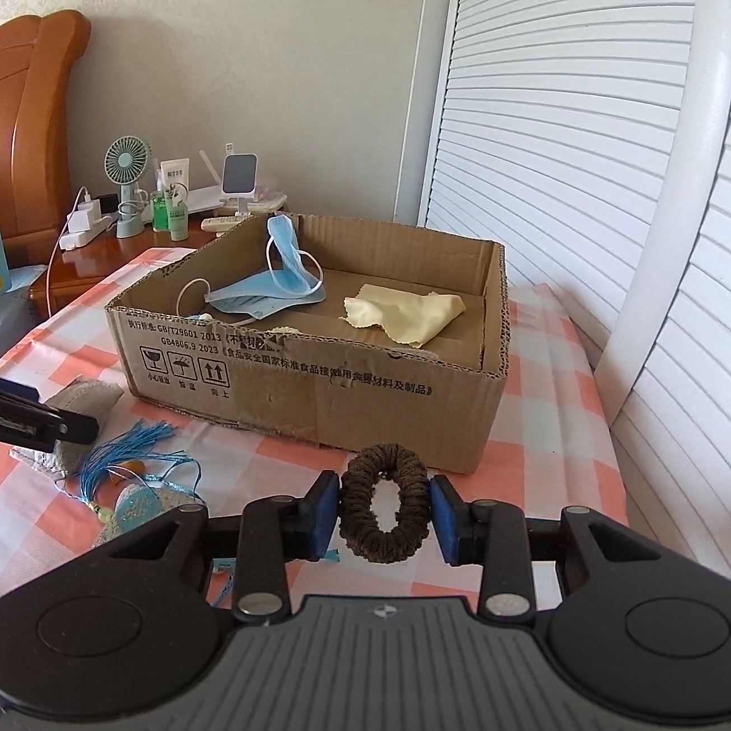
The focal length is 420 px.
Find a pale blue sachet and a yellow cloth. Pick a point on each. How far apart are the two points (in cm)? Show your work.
Pale blue sachet: pixel (141, 504), depth ≈ 18.6 cm
Yellow cloth: pixel (405, 315), depth ≈ 35.6 cm
Difference in the image plane ≈ 18.9 cm
Depth difference = 35.6 - 18.6 = 17.0 cm
Total distance = √(difference in the image plane² + depth difference²) = √(18.9² + 17.0²) = 25.4 cm
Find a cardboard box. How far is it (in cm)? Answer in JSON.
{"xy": [315, 388], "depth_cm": 22.9}
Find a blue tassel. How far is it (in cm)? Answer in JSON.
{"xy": [130, 450], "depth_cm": 23.6}
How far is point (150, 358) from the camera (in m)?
0.24
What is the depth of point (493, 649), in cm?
4.7
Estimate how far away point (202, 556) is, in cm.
7.5
